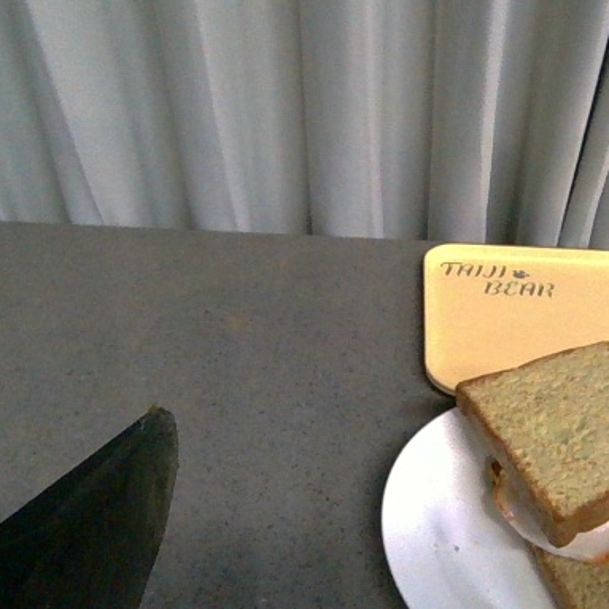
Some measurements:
The plate at [468, 579] sideways from the fingers: how far (inches)? Use a full sentence.
Seen from the wrist camera, the plate at [468, 579] is offset from the fingertips by 1.8 inches right.
State the up/down offset of the plate at [468, 579] from the gripper's pointing line in the gripper's frame. Report lengths in inches. Use a full sentence.
For the arm to point straight at the plate at [468, 579], its up/down shift in the gripper's own frame is 9.2 inches down.
How far ahead of your fingertips is the plate at [468, 579], counting only the way the gripper faces (inches)? Use a full sentence.
For the fingertips to be even with the plate at [468, 579], the arm must advance 5.6 inches.
